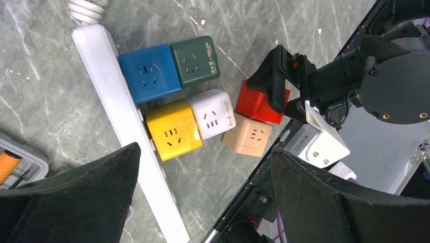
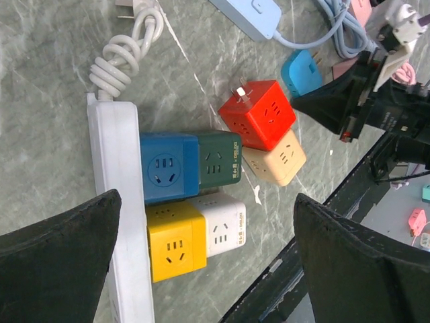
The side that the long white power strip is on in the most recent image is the left.
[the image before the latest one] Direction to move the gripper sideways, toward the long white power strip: left.
